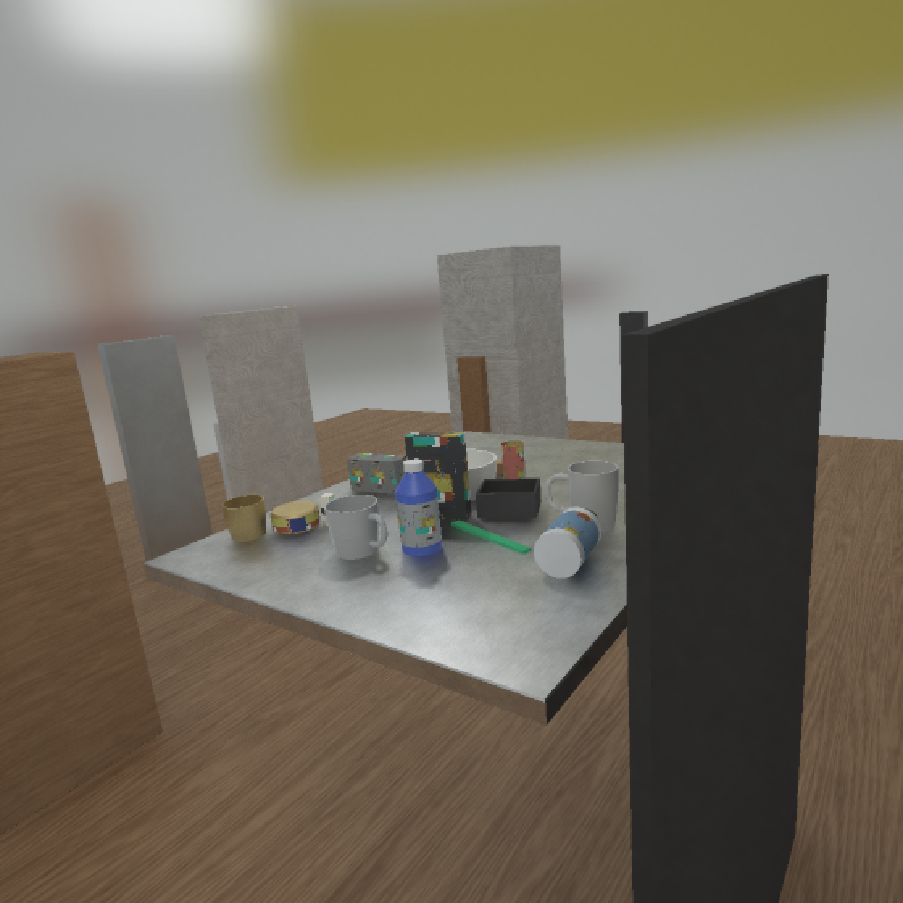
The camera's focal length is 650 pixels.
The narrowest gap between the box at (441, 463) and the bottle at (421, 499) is 9.1 centimetres.
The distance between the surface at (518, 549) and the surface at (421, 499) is 16.4 centimetres.
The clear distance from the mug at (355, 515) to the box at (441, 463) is 11.0 centimetres.
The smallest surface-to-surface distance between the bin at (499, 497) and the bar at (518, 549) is 3.6 centimetres.
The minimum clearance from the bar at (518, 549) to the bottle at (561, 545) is 4.0 centimetres.
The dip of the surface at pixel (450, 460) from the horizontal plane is 90 degrees.
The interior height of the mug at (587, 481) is 9.1 centimetres.
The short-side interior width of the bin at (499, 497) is 7.5 centimetres.
